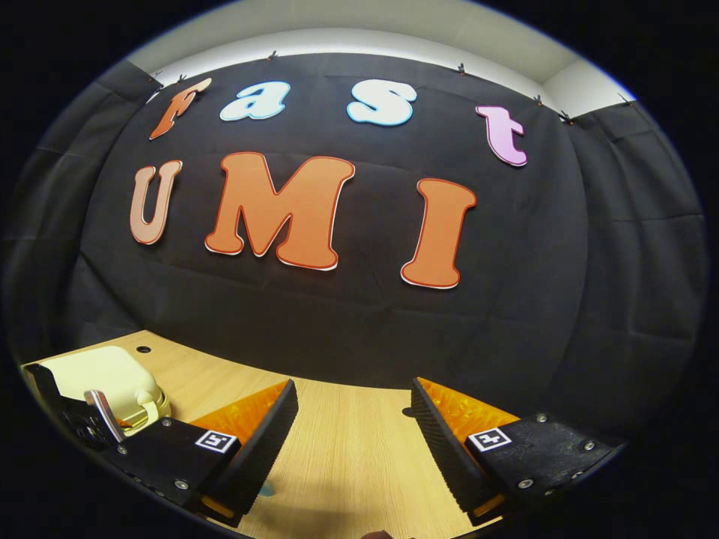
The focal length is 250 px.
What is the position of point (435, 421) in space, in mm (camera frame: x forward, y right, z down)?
(90, 38, 82)

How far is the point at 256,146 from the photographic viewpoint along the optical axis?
20.67 inches

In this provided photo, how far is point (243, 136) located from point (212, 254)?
0.39 meters

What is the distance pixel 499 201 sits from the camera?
0.56 metres

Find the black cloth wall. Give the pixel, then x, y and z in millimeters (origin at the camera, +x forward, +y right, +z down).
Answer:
[348,314], at (572, -26, 124)

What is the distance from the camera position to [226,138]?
52.0cm

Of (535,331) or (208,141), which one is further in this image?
(535,331)

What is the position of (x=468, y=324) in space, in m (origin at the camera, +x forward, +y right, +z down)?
(0.586, 0.294, 0.165)

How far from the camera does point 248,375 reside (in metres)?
0.57

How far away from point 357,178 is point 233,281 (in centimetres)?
42.3

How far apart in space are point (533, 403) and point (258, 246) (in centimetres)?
116.9

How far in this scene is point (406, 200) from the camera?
553 millimetres

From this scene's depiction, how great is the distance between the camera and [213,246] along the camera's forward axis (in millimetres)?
535

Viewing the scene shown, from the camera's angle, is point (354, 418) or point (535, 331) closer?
point (354, 418)

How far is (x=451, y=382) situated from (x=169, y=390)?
0.78 m

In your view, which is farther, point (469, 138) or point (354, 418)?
point (469, 138)

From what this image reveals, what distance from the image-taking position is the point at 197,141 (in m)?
0.51

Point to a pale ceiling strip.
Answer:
[348, 30]

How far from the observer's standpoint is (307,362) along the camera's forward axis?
603 mm
